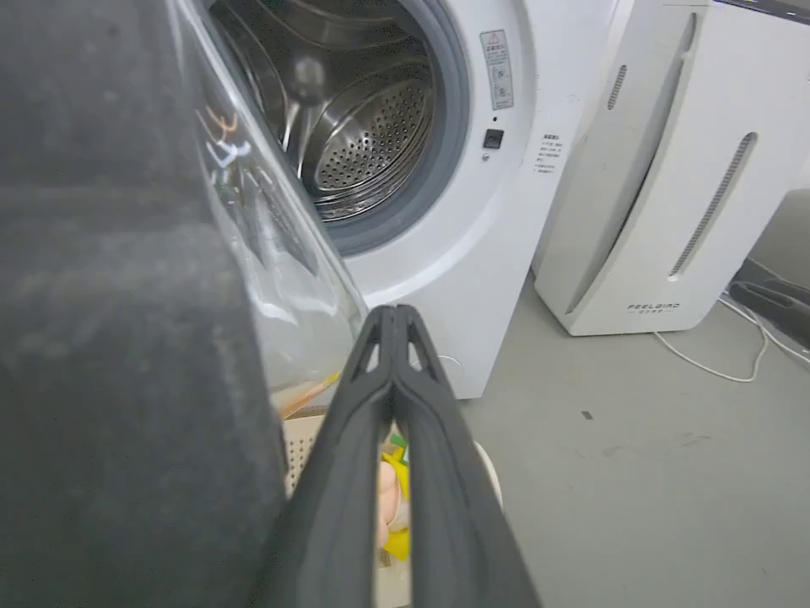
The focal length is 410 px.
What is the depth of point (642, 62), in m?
0.72
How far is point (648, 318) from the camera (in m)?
0.98
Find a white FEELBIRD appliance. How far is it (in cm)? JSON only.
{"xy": [676, 168], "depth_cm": 72.5}
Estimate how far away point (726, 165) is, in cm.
73.5
